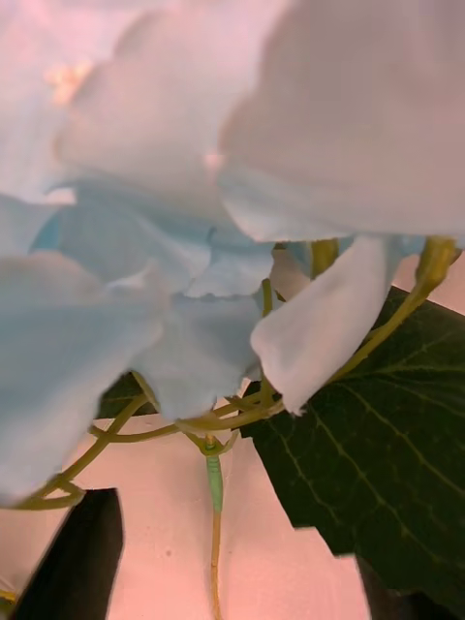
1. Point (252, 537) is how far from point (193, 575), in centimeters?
3.5 centimeters
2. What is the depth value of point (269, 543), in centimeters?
14.8 centimeters
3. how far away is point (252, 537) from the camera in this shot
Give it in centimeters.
14.8 centimeters
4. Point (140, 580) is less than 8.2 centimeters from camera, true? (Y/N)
N
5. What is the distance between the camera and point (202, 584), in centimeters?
16.0 centimeters
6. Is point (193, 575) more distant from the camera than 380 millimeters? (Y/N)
N
